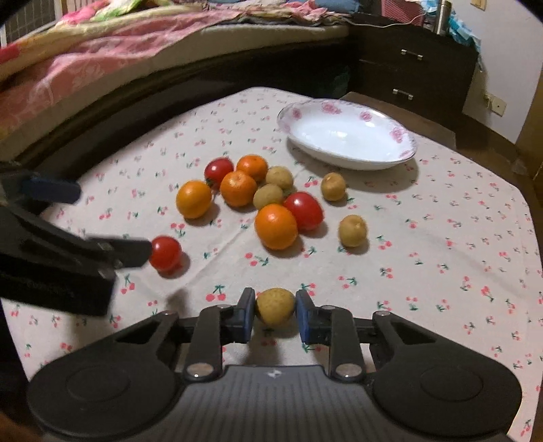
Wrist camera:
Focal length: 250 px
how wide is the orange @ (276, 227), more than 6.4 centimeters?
No
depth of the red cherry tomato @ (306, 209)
20.4 centimeters
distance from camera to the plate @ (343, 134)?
32.7 centimeters
